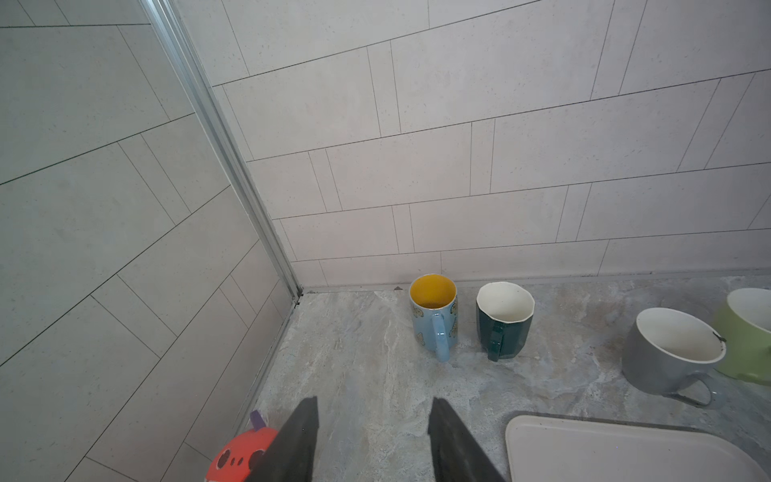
[request] how much left or right till im lined up with the dark green mug at <504, 300>
Roughly is fine. Write numbers in words.
[reply] Right by twenty-three centimetres
[request] Where along the depth axis is the dark green mug at <504, 300>, counting from the camera? Roughly is fine. Write numbers in words.
[reply] Forty-six centimetres
